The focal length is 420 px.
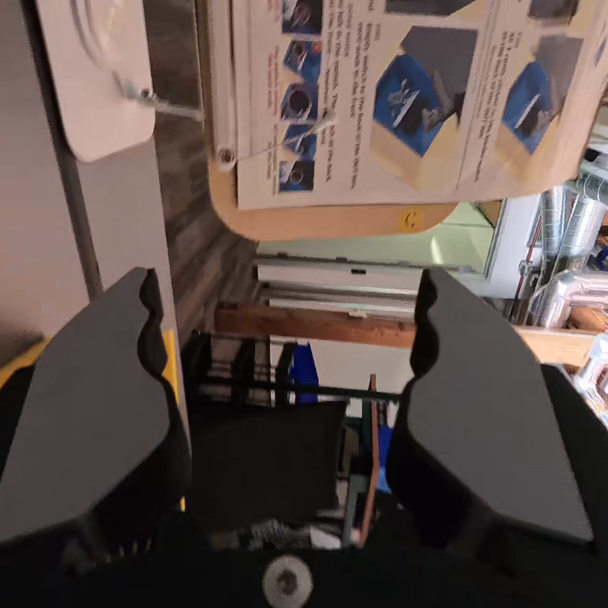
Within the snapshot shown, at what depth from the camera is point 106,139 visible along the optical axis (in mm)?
384

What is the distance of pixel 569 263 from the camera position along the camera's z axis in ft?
10.946

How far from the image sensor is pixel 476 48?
33.1 centimetres

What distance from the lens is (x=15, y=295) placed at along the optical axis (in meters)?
0.299

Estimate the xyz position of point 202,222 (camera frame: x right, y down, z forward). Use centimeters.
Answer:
(-68.9, -55.3, 278.6)

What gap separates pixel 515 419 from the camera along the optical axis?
0.078m

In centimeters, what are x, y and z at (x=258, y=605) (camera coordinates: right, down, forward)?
(-0.5, 3.4, 5.0)

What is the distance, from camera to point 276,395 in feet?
8.086

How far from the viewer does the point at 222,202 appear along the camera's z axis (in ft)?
1.122

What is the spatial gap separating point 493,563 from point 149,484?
0.173 ft

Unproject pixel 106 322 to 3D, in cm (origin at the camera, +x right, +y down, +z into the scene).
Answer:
(-4.7, 0.4, 9.9)

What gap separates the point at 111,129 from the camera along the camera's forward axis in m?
0.391

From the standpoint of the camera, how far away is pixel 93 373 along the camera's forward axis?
8.5cm
